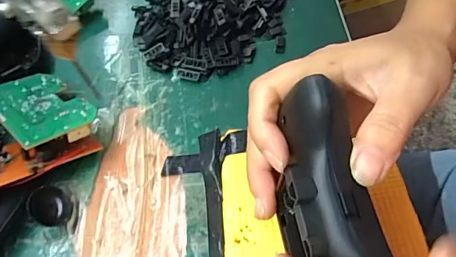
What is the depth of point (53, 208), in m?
0.278
